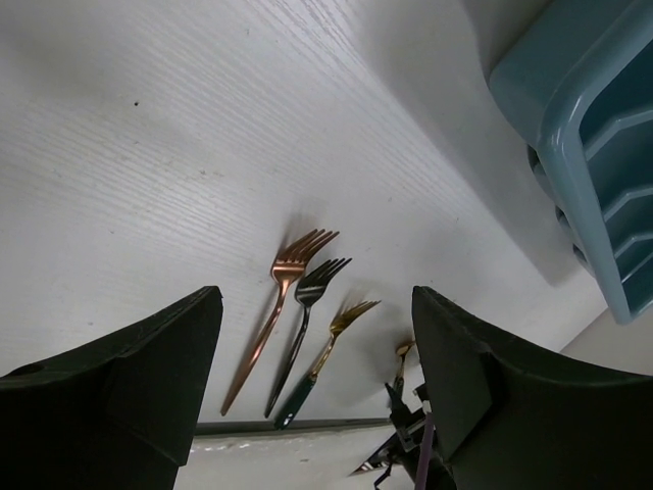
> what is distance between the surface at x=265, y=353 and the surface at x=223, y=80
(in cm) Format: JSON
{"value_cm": 22.3}
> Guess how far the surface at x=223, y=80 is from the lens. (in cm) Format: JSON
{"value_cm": 18.4}
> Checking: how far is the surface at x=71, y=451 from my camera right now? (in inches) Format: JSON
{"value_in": 2.6}
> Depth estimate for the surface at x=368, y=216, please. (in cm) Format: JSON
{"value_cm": 29.0}
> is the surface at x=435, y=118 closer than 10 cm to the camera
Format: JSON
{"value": false}
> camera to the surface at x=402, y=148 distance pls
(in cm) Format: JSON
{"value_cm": 26.4}
